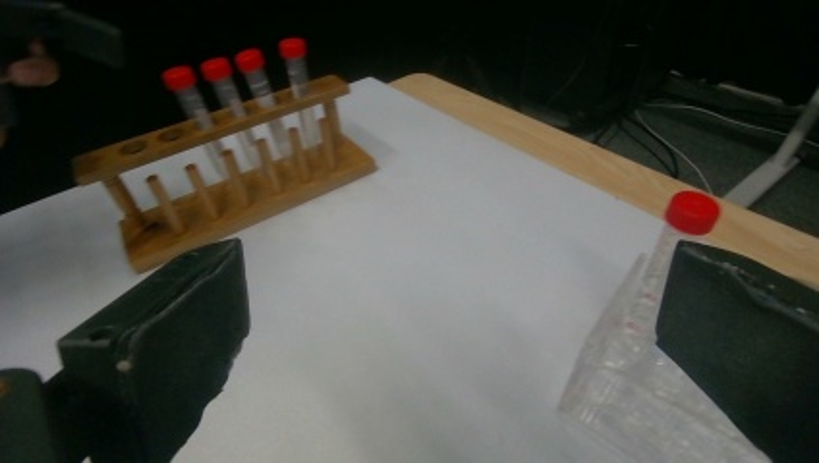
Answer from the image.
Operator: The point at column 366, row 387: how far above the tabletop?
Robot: 0.000 m
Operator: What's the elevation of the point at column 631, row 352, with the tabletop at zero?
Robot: 0.070 m
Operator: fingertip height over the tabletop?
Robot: 0.174 m
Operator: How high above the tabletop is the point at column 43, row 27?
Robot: 0.182 m
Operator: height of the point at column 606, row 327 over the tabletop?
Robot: 0.072 m
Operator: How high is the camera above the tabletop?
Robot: 0.256 m
